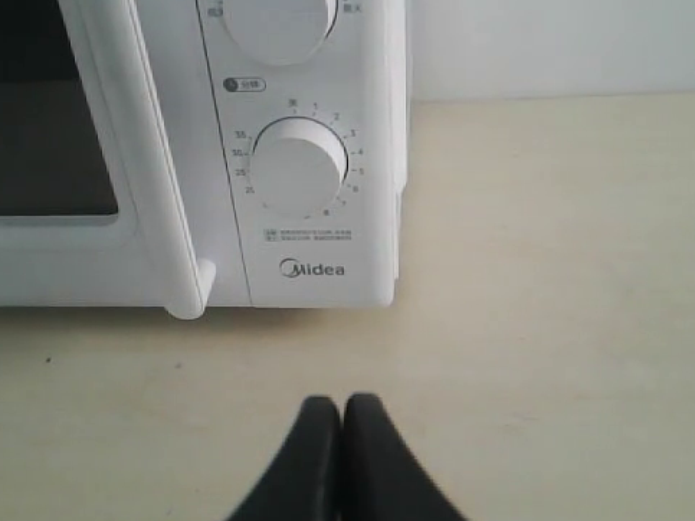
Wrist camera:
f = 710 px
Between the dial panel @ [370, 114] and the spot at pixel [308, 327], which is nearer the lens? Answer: The dial panel @ [370, 114].
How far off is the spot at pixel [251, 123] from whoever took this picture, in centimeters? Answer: 32.8cm.
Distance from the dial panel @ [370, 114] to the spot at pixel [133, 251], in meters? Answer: 0.149m.
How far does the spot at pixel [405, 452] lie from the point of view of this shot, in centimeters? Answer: 9.4cm.
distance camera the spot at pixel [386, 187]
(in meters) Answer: 0.345m.
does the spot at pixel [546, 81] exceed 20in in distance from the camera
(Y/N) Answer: Y.
